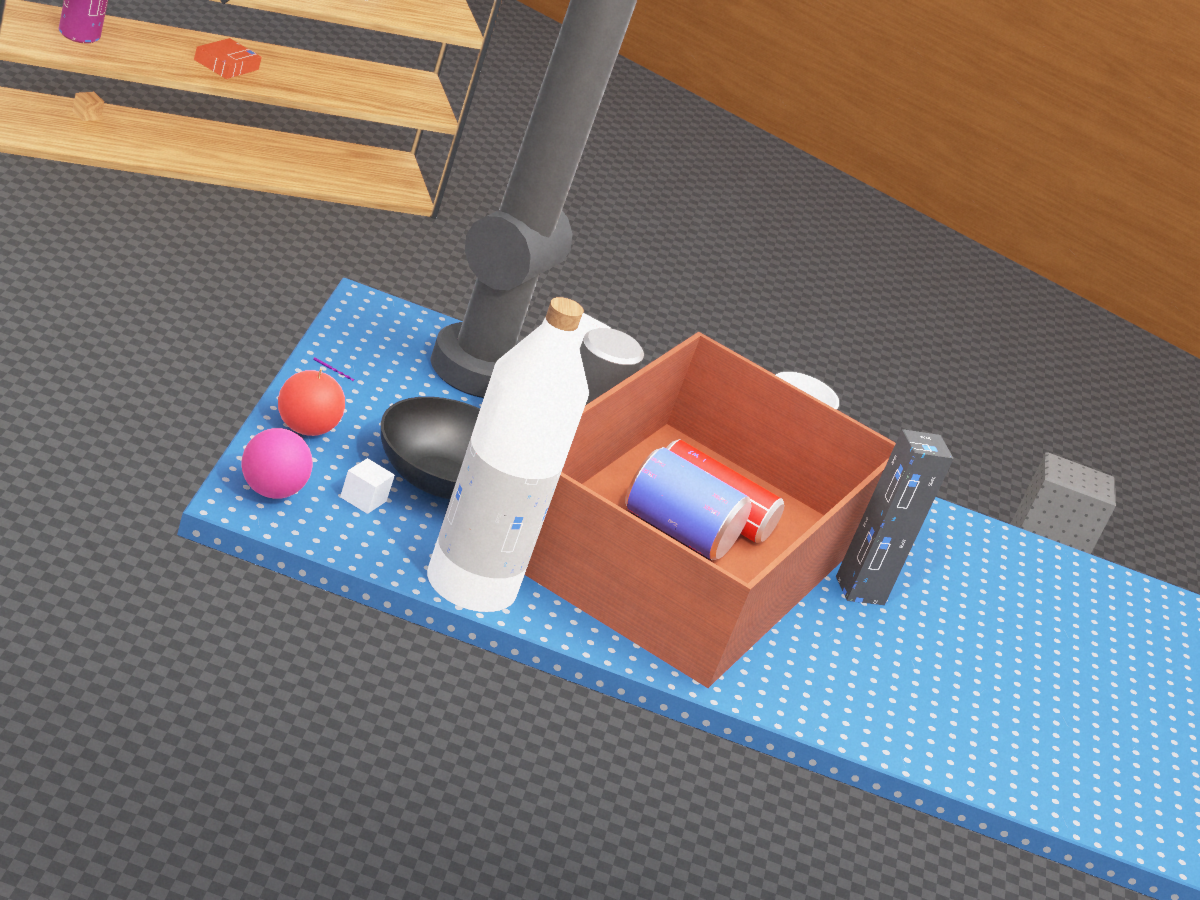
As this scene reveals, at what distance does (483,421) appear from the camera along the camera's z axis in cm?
199.6

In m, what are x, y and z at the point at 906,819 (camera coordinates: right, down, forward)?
(0.432, 0.520, 3.139)

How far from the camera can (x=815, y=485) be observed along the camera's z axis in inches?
94.28

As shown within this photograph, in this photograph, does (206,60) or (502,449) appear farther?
(206,60)

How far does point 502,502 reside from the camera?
2011 millimetres

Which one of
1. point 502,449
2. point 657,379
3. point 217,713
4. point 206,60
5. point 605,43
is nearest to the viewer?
point 502,449

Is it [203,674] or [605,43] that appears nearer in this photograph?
[605,43]

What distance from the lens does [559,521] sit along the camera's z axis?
2105 millimetres

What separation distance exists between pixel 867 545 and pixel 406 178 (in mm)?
2219

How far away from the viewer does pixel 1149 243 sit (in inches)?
185.83

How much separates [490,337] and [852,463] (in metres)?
0.41

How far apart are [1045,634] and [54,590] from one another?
4.467 ft

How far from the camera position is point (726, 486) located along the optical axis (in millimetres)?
2246

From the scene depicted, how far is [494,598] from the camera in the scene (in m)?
2.07

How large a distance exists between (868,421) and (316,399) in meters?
2.03

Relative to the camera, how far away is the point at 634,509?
226.3cm

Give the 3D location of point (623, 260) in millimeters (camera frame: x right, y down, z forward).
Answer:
(45, -366, 4310)

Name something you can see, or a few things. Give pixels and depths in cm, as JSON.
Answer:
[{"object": "bottle", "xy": [512, 465], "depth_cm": 199.0}, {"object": "block", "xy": [367, 486], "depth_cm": 214.0}]
